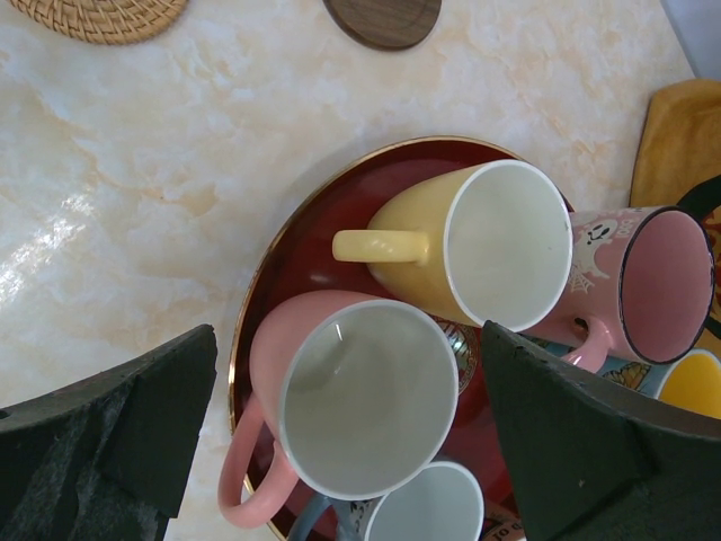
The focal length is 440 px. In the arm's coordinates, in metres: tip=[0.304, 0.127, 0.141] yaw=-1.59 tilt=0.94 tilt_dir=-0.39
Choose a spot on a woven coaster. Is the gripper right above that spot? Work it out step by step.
Woven coaster: pixel (96, 21)
Going straight down, the gripper lands at: (316, 323)
Offset right in the image ≈ -0.083 m
Offset up in the image ≈ 0.141 m
Image right, in the arm's axes = (cos(yaw), sin(yaw)) = (cos(-1.59), sin(-1.59)) = (-0.019, -1.000)
Image up, in the arm's axes = (-sin(yaw), cos(yaw)) = (1.000, -0.019)
Move = offset right × image right + offset up × image up = -0.083 × (-0.019, -1.000) + 0.141 × (1.000, -0.019) = (0.143, 0.080) m
Goal = tip + move = (0.304, 0.127) + (0.143, 0.080) = (0.447, 0.207) m
Distance to move = √(0.143² + 0.080²) = 0.164 m
Lined up (within 0.02 m)? 0.164 ≥ 0.02, so no
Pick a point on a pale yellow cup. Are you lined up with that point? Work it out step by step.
Pale yellow cup: pixel (471, 245)
Going straight down, the gripper lands at: (316, 323)
Offset right in the image ≈ 0.115 m
Offset up in the image ≈ 0.036 m
Image right, in the arm's axes = (cos(yaw), sin(yaw)) = (cos(-1.59), sin(-1.59)) = (-0.019, -1.000)
Image up, in the arm's axes = (-sin(yaw), cos(yaw)) = (1.000, -0.019)
Move = offset right × image right + offset up × image up = 0.115 × (-0.019, -1.000) + 0.036 × (1.000, -0.019) = (0.034, -0.116) m
Goal = tip + move = (0.304, 0.127) + (0.034, -0.116) = (0.338, 0.011) m
Distance to move = √(0.034² + (-0.116)²) = 0.121 m
Lined up (within 0.02 m)? 0.121 ≥ 0.02, so no
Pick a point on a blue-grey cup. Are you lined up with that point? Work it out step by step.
Blue-grey cup: pixel (439, 504)
Going straight down, the gripper lands at: (316, 323)
Offset right in the image ≈ 0.079 m
Offset up in the image ≈ -0.104 m
Image right, in the arm's axes = (cos(yaw), sin(yaw)) = (cos(-1.59), sin(-1.59)) = (-0.019, -1.000)
Image up, in the arm's axes = (-sin(yaw), cos(yaw)) = (1.000, -0.019)
Move = offset right × image right + offset up × image up = 0.079 × (-0.019, -1.000) + (-0.104) × (1.000, -0.019) = (-0.106, -0.077) m
Goal = tip + move = (0.304, 0.127) + (-0.106, -0.077) = (0.198, 0.050) m
Distance to move = √((-0.106)² + (-0.077)²) = 0.131 m
Lined up (within 0.02 m)? 0.131 ≥ 0.02, so no
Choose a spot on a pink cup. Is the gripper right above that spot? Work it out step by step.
Pink cup: pixel (634, 303)
Going straight down, the gripper lands at: (316, 323)
Offset right in the image ≈ 0.216 m
Offset up in the image ≈ 0.000 m
Image right, in the arm's axes = (cos(yaw), sin(yaw)) = (cos(-1.59), sin(-1.59)) = (-0.019, -1.000)
Image up, in the arm's axes = (-sin(yaw), cos(yaw)) = (1.000, -0.019)
Move = offset right × image right + offset up × image up = 0.216 × (-0.019, -1.000) + 0.000 × (1.000, -0.019) = (-0.004, -0.216) m
Goal = tip + move = (0.304, 0.127) + (-0.004, -0.216) = (0.300, -0.089) m
Distance to move = √((-0.004)² + (-0.216)²) = 0.216 m
Lined up (within 0.02 m)? 0.216 ≥ 0.02, so no
